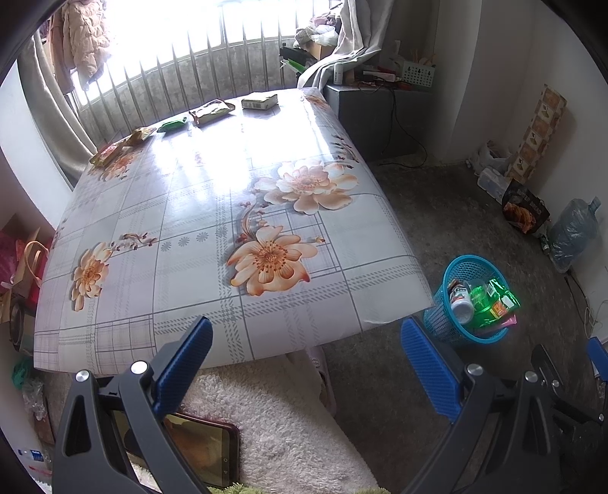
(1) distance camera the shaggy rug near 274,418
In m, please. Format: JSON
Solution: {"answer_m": 0.19}
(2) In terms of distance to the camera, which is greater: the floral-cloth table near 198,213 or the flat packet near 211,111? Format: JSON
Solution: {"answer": "flat packet"}
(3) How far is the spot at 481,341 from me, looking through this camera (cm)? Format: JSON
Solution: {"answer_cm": 41}
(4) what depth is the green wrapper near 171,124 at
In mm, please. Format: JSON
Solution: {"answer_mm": 429}
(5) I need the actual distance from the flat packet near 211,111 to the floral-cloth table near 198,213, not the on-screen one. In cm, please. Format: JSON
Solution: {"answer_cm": 33}
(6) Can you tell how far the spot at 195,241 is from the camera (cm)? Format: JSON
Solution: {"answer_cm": 25}
